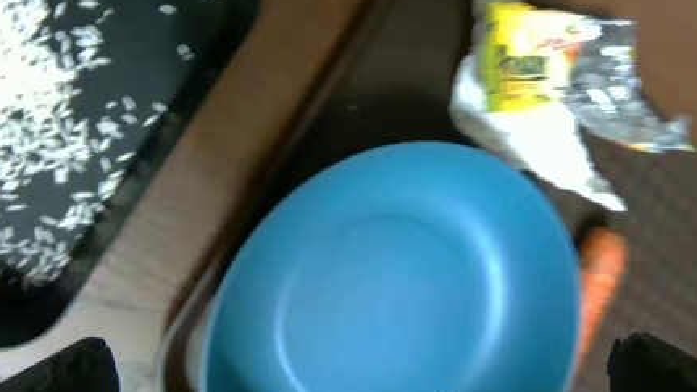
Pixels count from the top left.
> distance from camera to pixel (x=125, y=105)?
approximately 24 centimeters
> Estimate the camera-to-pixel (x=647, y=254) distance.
approximately 37 centimeters
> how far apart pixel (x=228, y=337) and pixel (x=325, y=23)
approximately 16 centimeters
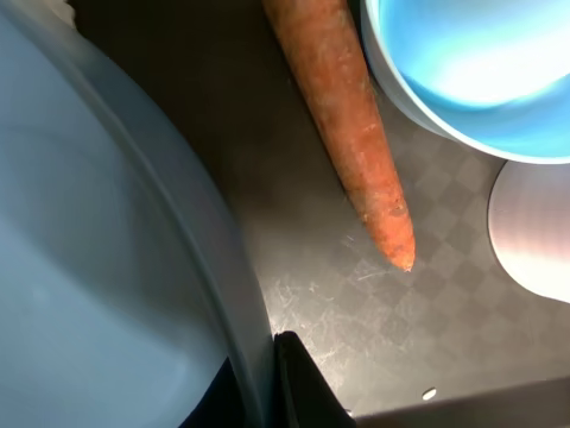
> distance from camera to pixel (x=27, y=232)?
approximately 12 centimeters
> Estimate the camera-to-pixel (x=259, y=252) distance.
approximately 17 centimeters
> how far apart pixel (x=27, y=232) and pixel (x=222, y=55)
approximately 10 centimeters
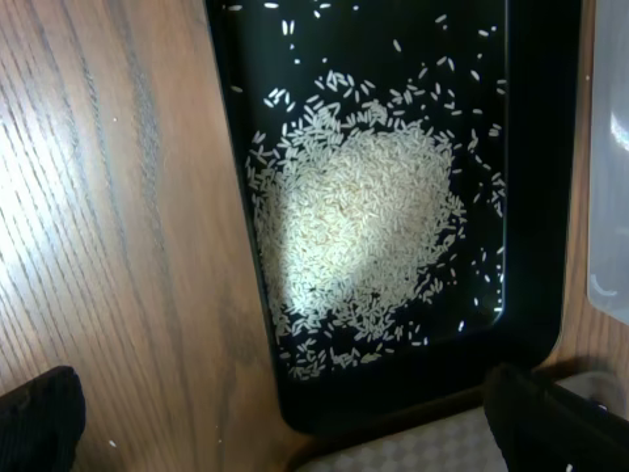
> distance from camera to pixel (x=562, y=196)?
approximately 26 centimeters
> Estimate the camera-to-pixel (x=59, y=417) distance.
approximately 9 centimeters
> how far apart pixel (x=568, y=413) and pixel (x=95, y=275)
approximately 23 centimeters
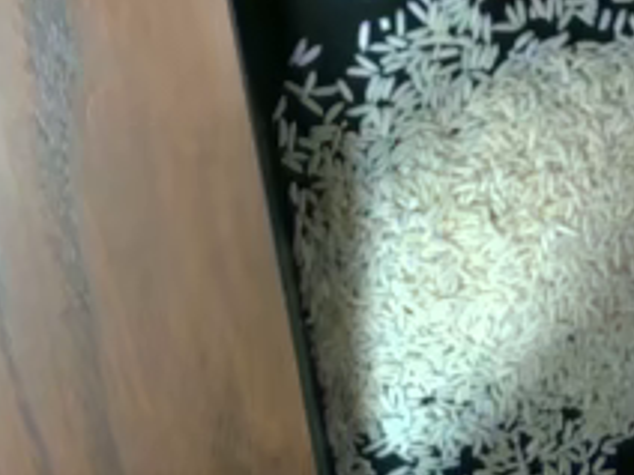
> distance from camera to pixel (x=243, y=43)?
approximately 23 centimeters
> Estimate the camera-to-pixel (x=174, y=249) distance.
approximately 24 centimeters
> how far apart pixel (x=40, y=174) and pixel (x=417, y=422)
approximately 12 centimeters
